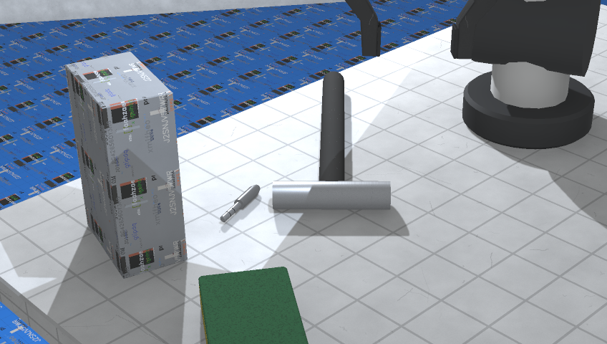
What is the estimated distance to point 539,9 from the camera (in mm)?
1008

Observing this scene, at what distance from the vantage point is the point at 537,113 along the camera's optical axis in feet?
3.463

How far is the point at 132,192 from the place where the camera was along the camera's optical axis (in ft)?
2.747

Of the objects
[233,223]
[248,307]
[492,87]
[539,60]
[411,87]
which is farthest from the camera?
[411,87]

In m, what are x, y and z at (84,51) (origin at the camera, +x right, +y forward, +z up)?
(-0.777, 3.614, 0.427)

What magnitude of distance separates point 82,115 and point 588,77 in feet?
2.100

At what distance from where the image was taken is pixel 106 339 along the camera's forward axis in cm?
79.9

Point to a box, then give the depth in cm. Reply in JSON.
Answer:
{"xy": [128, 162], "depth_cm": 82.3}

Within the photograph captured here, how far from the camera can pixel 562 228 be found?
928 mm

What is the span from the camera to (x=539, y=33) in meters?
1.012

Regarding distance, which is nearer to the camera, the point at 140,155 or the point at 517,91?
the point at 140,155

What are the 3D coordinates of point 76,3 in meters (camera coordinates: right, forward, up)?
(-0.859, 3.868, 0.636)

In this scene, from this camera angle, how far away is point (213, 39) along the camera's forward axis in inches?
145.16

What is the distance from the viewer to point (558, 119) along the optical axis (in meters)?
1.046

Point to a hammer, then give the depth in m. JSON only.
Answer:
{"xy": [331, 166], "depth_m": 0.984}

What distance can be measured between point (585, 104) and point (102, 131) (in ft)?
1.733

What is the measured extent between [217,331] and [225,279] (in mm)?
66

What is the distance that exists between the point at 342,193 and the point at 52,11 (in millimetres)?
3148

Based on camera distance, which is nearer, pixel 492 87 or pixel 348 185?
pixel 348 185
